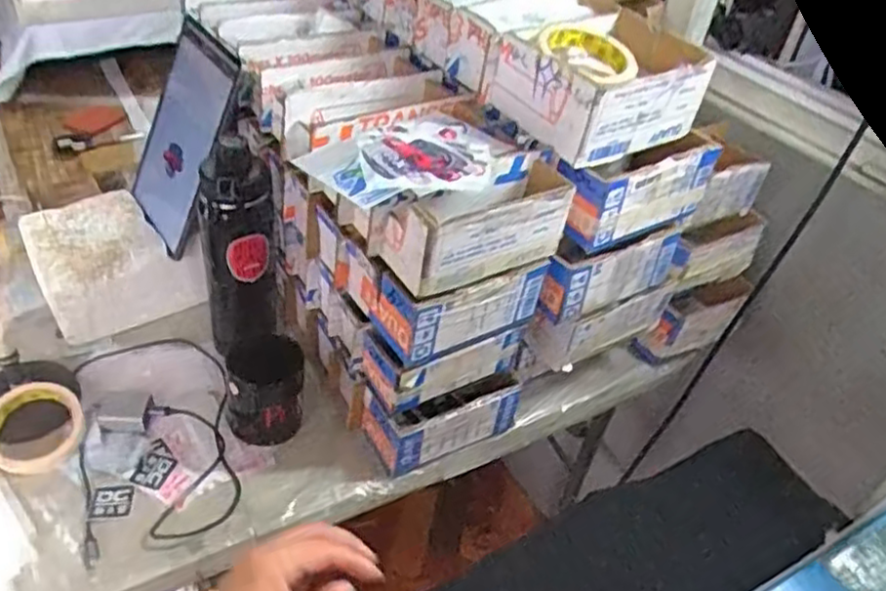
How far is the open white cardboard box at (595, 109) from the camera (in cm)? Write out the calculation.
Edges: (493, 106), (716, 60)
Physical span: about 21.6 cm
Span in pixels = sqrt((716 - 493)^2 + (106 - 60)^2) = 228 px
Focal length: about 700 px
Distance = focal length * physical span / span in pixels = 700 * 21.6 / 228 = 66.3 cm
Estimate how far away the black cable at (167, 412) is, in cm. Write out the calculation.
Edges: (136, 343), (218, 525)
Physical span: about 21.9 cm
Span in pixels = sqrt((218 - 136)^2 + (525 - 343)^2) = 200 px
Distance = focal length * physical span / span in pixels = 700 * 21.9 / 200 = 76.6 cm
